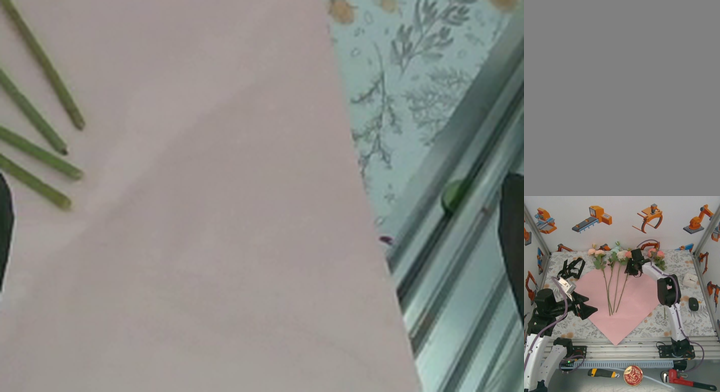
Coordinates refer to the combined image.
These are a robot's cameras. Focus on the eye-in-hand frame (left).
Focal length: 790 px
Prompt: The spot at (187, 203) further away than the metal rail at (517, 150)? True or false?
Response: False.

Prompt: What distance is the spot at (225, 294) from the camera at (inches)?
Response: 16.5 inches.

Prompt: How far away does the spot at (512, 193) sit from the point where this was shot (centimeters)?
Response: 14.3 centimeters.

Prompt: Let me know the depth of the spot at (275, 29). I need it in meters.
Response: 0.485 meters.

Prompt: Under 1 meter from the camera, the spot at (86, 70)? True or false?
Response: True.

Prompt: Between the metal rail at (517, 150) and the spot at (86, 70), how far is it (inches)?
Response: 11.4 inches.

